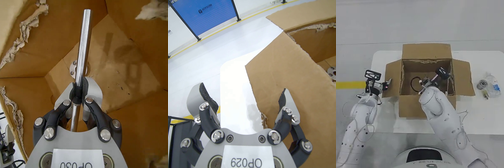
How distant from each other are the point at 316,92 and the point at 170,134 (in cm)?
165.7

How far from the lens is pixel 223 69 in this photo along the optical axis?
381 mm

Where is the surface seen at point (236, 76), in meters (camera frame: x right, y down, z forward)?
(-0.067, -0.032, 0.340)

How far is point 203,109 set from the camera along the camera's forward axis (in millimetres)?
75

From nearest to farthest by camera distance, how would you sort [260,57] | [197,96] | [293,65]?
[197,96] → [293,65] → [260,57]

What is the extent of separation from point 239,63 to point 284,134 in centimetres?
35.5

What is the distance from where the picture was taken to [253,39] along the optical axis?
1.592m

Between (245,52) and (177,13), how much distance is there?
2234mm

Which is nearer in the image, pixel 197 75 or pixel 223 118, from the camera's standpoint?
pixel 223 118

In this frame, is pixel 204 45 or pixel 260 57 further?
pixel 204 45

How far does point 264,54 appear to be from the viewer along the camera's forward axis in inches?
7.04

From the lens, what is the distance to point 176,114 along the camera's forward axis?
3.606 ft

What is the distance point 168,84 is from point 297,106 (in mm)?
2482

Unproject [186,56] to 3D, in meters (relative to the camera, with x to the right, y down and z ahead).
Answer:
(-1.867, -0.810, 1.971)

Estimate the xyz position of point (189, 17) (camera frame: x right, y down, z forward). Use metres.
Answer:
(-1.691, -1.841, 1.798)

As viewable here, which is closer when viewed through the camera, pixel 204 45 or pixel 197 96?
pixel 197 96

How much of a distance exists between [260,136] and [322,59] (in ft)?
1.183

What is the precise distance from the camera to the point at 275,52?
161 millimetres

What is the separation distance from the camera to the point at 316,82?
11.2cm

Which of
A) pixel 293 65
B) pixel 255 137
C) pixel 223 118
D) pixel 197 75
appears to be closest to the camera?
pixel 255 137

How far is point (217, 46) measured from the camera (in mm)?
1802

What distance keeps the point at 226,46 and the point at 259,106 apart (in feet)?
6.239

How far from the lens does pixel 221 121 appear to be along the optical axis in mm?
258
